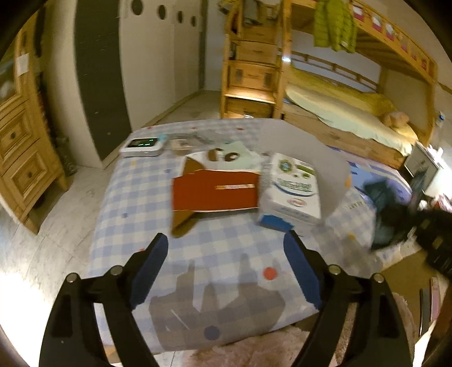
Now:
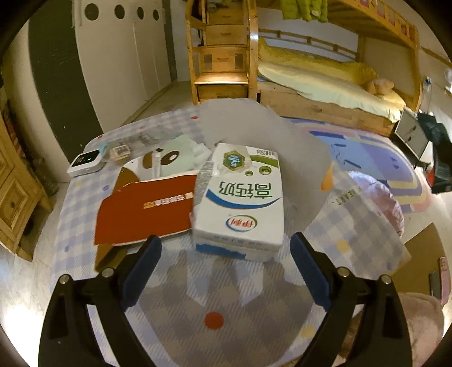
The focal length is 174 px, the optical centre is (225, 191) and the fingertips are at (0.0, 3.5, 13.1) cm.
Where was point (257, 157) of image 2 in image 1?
[300, 166]
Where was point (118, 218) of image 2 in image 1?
[195, 193]
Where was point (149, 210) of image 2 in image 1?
[220, 190]
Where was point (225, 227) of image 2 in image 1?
[287, 203]
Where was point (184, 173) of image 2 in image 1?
[245, 170]
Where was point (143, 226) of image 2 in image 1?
[217, 201]
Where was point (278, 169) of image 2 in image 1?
[314, 176]
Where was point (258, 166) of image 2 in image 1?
[301, 172]
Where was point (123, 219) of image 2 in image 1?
[200, 194]
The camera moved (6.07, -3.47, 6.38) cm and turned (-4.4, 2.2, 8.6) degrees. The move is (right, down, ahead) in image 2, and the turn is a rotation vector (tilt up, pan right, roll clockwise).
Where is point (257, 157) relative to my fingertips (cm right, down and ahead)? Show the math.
Same point in image 1: (300, 166)
Lens distortion: too large to triangulate
Depth by eye ~ 17.1 cm
Right of the camera = (x - centre x) * depth / focal length = (257 - 225) * 17.1 / 174 = 3.1 cm
Down from the camera = (y - centre y) * depth / focal length = (157 - 191) * 17.1 / 174 = -3.3 cm
From the fingertips = (right, down, depth) - fingertips = (3.1, -3.3, 17.1) - (0.0, 3.5, 13.1) = (3.1, -6.8, 4.0) cm
If I closed now, would that point be between the fingertips? no
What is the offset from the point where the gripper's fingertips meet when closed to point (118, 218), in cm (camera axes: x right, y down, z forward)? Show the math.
Same point in image 1: (195, 193)
Lens distortion: too large to triangulate
Depth by eye ~ 14.9 cm
Right of the camera ~ -10.7 cm
Down from the camera ~ 2.8 cm
From the fingertips = (right, down, depth) - fingertips = (-10.7, 2.8, 14.9) - (0.0, 3.5, 13.1) = (-10.7, -0.7, 1.8) cm
If I closed now, would that point be between the fingertips? no
